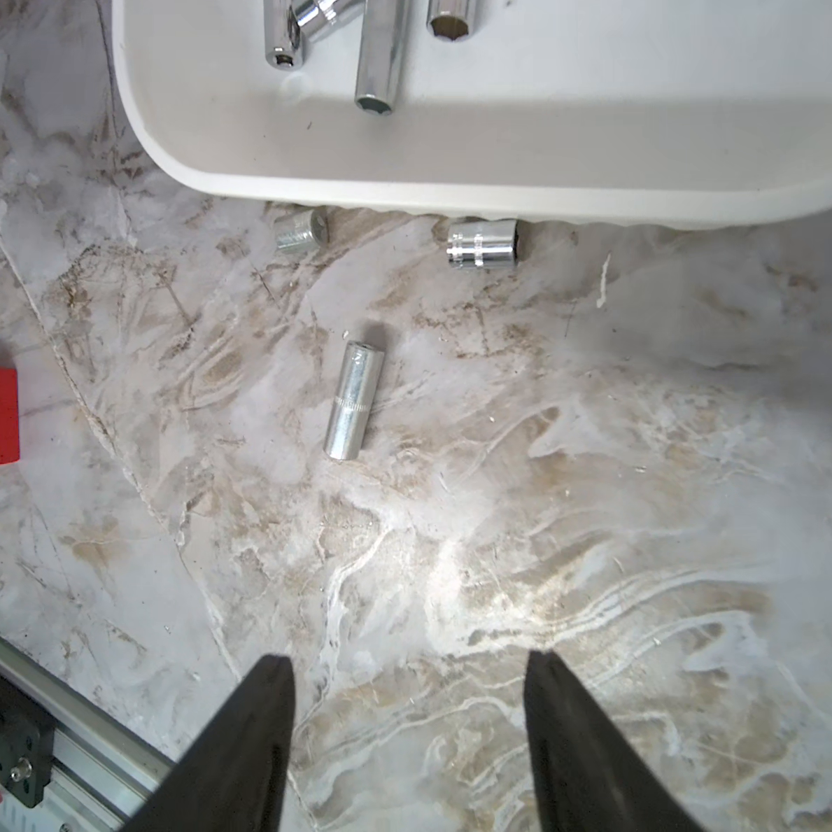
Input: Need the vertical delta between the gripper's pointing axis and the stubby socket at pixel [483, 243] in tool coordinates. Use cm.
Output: Up: 6.1cm
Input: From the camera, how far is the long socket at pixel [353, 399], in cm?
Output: 20.5cm
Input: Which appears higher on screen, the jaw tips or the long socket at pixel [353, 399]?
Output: The long socket at pixel [353, 399]
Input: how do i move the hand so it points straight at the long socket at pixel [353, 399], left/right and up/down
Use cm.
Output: Left: 2.7cm, up: 0.0cm
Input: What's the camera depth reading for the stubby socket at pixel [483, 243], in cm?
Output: 17.8cm
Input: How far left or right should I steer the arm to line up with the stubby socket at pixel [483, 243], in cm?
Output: Right: 2.6cm
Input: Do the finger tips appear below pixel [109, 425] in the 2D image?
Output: Yes
